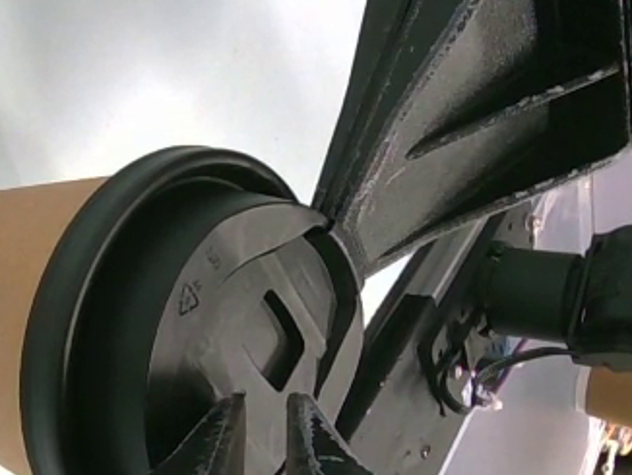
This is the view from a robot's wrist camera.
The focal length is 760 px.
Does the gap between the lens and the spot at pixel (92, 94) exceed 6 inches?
yep
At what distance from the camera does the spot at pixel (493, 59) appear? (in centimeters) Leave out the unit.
17.7
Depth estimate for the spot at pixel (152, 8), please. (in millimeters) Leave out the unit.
263
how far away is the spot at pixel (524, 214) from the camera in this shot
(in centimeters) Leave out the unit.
60.2
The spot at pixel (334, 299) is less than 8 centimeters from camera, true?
nope
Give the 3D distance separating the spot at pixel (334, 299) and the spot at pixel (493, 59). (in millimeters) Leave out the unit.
64
